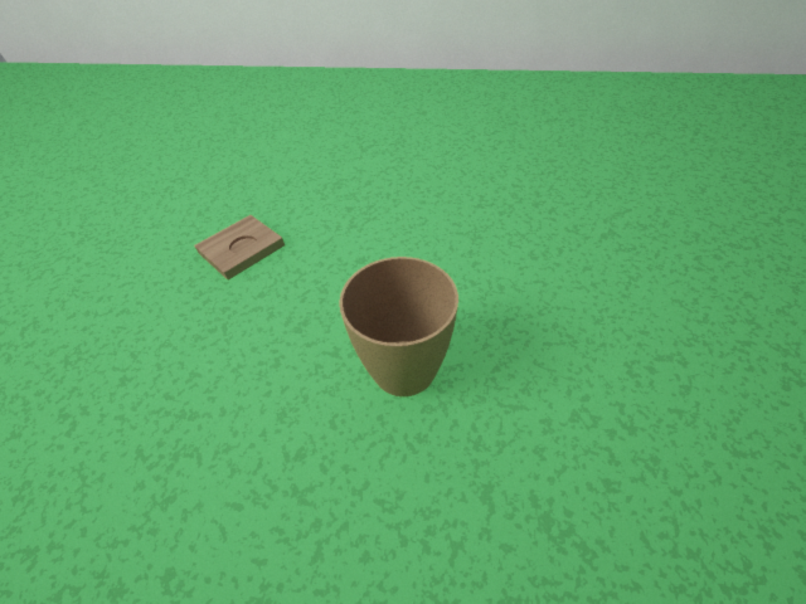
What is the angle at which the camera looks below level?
49 degrees.
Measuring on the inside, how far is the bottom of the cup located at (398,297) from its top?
7 centimeters.
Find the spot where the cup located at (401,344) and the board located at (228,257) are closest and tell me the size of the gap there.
15 centimeters.
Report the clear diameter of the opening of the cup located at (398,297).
6 centimeters.
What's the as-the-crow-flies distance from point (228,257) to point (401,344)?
23 centimeters.
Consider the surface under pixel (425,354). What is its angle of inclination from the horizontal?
86 degrees.
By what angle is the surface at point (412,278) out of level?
86 degrees.
